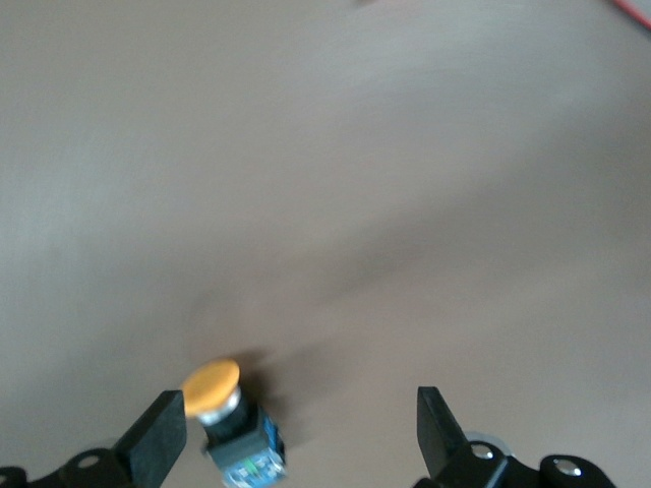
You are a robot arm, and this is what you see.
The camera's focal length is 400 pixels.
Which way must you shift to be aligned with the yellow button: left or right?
left
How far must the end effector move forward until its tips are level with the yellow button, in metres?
roughly 0.059 m
